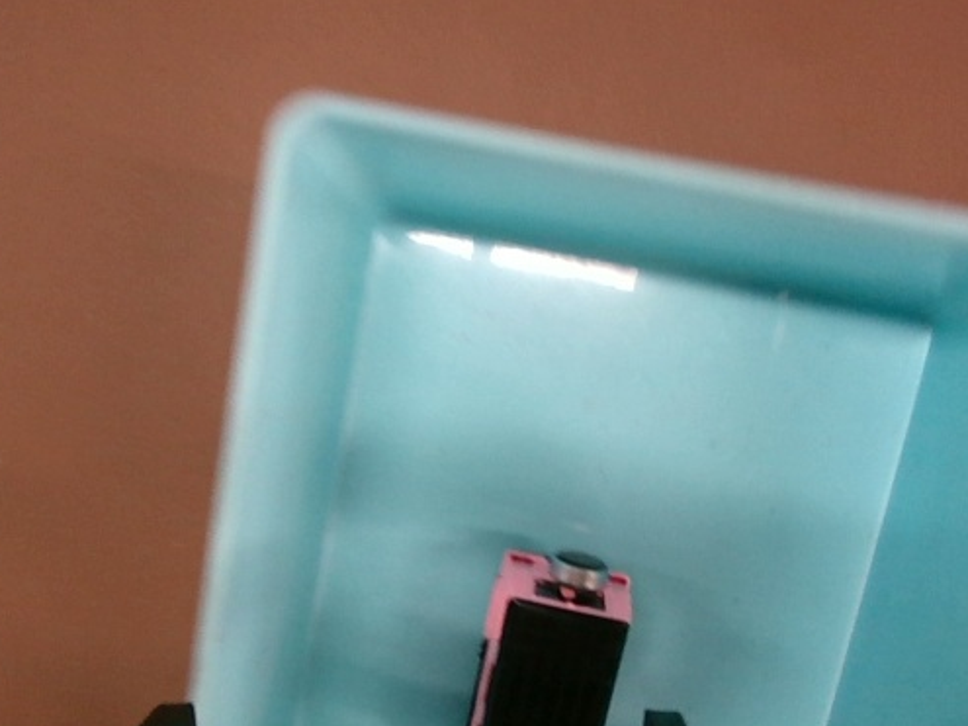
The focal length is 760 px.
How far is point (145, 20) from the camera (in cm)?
29.5
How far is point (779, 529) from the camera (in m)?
0.31
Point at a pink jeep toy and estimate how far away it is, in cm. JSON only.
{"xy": [560, 611], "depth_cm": 26.4}
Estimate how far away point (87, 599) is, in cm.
32.7
